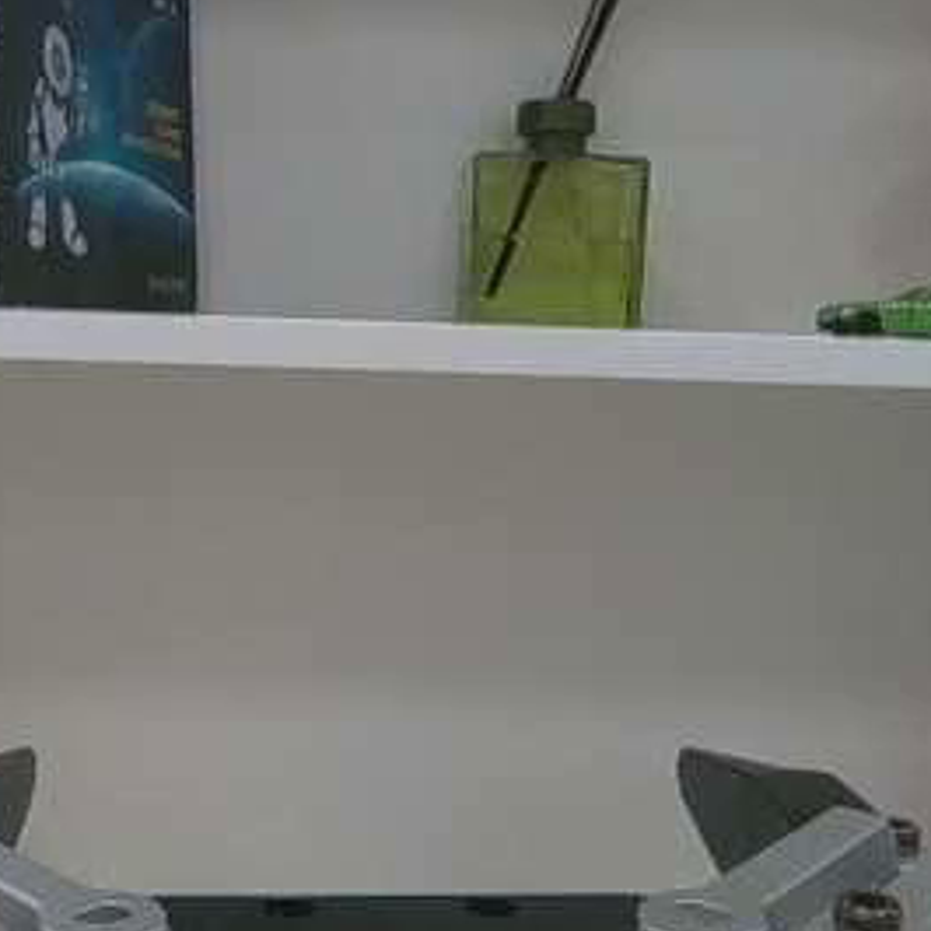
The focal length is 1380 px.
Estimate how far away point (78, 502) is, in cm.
75.1
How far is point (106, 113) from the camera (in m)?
0.63
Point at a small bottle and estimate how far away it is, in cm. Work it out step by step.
Position in the image: (551, 215)
Edges: (466, 206), (644, 217)
Apparent span = √((644 - 466)² + (217 - 206)²) = 178 px
Actual span ≈ 9.2 cm
Depth = focal length · actual span / apparent span = 1380 · 9.2 / 178 = 71.3 cm
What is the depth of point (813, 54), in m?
0.74
